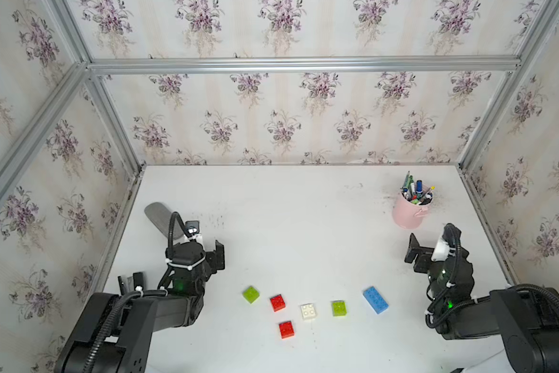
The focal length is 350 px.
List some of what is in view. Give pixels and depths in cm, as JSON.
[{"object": "blue long lego brick", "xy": [378, 303], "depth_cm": 89.5}, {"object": "pink pen cup", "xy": [406, 214], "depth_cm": 99.1}, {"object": "grey whiteboard eraser", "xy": [157, 212], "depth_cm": 104.7}, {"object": "coloured pens in cup", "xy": [413, 190], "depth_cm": 102.7}]
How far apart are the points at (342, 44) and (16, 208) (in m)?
0.877
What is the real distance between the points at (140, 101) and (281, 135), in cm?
44.8
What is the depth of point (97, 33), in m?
0.901
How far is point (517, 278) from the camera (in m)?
1.004
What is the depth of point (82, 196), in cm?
96.0
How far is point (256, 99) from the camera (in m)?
1.074
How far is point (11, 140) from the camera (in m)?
0.717
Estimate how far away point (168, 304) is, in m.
0.598
